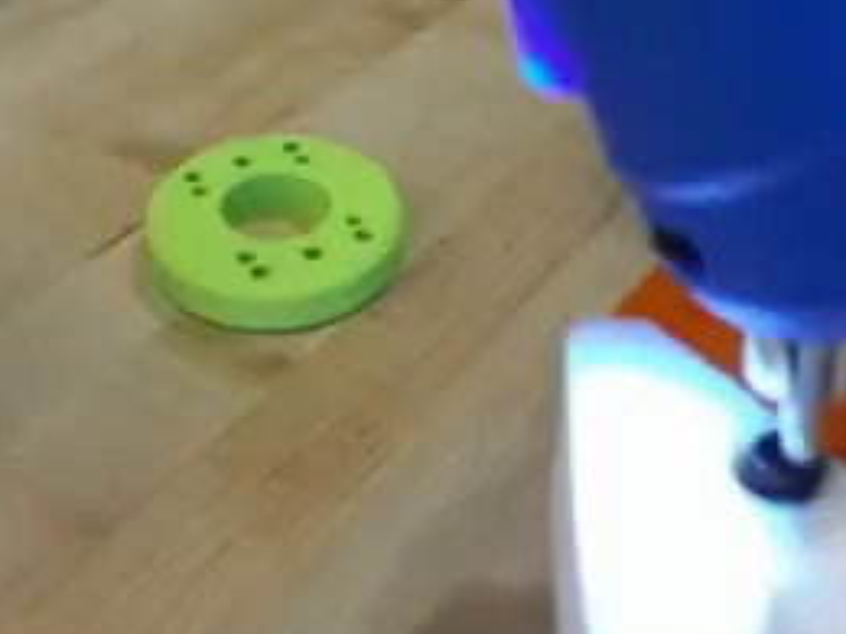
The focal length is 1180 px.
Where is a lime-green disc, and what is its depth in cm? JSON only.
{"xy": [274, 212], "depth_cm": 43.1}
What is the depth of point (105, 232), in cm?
42.5
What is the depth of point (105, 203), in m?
0.438
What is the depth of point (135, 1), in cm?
55.1
